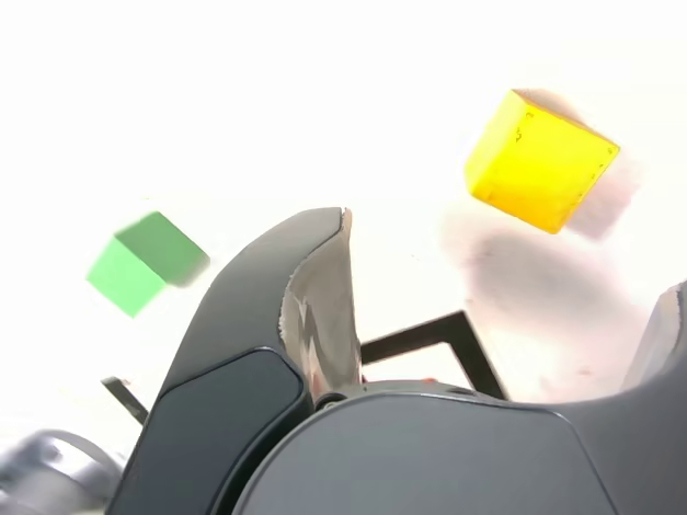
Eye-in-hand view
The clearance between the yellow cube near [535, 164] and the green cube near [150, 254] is 0.16 m.
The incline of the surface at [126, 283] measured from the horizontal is 2 degrees.
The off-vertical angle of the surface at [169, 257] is 3 degrees.
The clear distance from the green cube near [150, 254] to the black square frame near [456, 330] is 0.11 m.
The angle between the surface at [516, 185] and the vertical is 88 degrees.
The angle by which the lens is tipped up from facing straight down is 30 degrees.
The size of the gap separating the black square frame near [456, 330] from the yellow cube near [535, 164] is 0.08 m.
